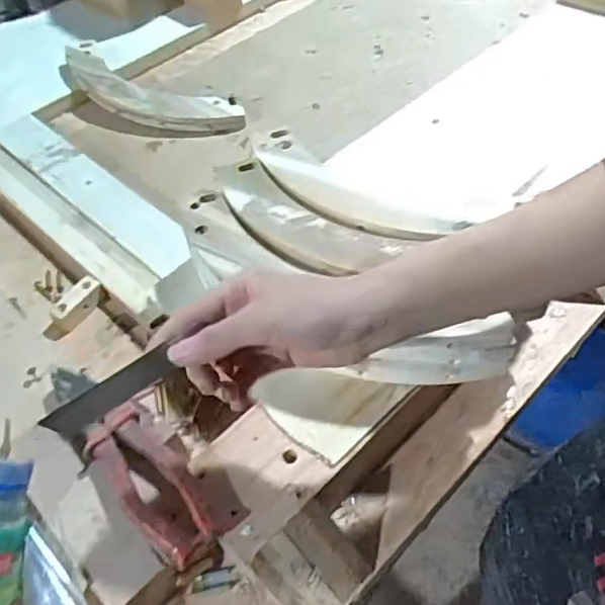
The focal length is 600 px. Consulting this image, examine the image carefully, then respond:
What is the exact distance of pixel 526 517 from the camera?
1.460 feet

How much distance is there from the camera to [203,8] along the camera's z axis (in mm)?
888

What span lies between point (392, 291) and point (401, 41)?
63.7cm

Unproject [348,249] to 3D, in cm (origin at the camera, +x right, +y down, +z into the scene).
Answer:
(3.5, -4.0, 45.7)

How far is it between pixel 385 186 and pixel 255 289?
26.7cm

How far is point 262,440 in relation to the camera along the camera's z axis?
17.08 inches

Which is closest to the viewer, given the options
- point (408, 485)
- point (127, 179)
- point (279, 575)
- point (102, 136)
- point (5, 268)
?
point (279, 575)

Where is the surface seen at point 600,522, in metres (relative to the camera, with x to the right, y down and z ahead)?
(0.174, 0.128, 0.353)

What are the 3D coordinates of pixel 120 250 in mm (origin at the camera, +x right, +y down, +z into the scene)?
(-181, -52, 602)

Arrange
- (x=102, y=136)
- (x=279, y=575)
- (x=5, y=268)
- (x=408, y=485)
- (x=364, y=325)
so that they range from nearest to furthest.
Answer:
1. (x=364, y=325)
2. (x=279, y=575)
3. (x=408, y=485)
4. (x=5, y=268)
5. (x=102, y=136)

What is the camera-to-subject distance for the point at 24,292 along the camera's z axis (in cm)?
60.1

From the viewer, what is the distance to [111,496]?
41.9 centimetres

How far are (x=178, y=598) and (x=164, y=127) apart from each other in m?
0.540

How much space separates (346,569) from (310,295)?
20.1 centimetres

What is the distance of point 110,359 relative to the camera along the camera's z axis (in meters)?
0.551

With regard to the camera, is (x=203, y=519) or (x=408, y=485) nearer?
(x=203, y=519)

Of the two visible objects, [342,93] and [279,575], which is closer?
[279,575]

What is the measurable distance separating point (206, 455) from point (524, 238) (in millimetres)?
258

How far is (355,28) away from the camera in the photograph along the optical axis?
34.75 inches

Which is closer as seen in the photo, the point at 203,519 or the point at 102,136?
the point at 203,519

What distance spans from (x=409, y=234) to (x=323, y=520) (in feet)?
0.713

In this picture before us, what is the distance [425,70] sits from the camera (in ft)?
2.651

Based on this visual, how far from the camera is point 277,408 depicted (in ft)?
1.462
